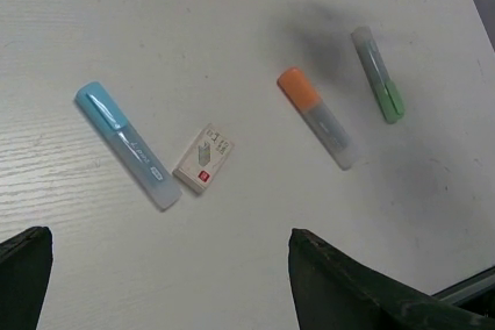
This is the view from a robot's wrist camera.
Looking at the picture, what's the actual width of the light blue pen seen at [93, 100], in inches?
0.9 inches
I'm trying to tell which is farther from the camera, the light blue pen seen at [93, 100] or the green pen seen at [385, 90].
The green pen
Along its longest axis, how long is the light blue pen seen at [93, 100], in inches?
4.6 inches
